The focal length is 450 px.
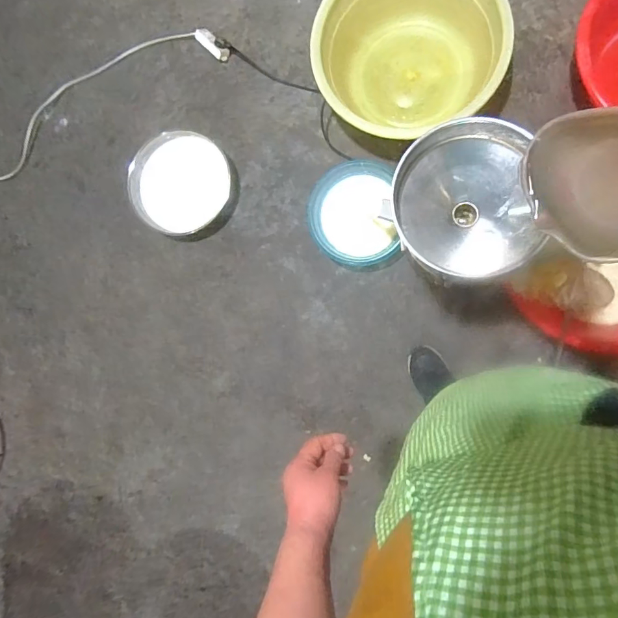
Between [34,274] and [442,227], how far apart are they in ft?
4.45

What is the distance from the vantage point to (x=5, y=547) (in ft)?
5.17

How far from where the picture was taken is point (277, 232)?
135.5cm

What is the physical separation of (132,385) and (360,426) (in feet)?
2.34

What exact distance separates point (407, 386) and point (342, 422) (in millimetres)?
217

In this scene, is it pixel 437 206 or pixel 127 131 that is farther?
pixel 127 131

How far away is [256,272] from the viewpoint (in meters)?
1.38

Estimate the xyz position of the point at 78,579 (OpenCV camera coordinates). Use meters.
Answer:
(-0.696, 0.818, 1.545)

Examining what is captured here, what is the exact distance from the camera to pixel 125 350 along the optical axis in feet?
4.86

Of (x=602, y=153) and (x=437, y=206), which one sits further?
(x=437, y=206)

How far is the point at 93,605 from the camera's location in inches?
60.60

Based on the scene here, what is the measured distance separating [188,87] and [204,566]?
4.835ft

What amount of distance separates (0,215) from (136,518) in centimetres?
107.9

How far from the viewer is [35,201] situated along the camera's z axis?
5.144 feet

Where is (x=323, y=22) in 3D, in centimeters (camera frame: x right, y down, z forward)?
(4.0, -72.9, 107.9)

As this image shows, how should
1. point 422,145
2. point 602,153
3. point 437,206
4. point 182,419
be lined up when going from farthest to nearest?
point 182,419 → point 437,206 → point 422,145 → point 602,153

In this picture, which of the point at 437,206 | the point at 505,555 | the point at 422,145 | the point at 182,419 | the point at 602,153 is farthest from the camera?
the point at 182,419

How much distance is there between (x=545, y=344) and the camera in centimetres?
123.5

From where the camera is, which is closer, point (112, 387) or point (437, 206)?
point (437, 206)

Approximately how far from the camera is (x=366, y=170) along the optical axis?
3.939ft

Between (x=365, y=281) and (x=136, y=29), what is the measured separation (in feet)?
3.73

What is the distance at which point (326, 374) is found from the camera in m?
1.36

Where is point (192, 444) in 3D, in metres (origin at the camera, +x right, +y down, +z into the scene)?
(-0.347, 0.404, 1.467)
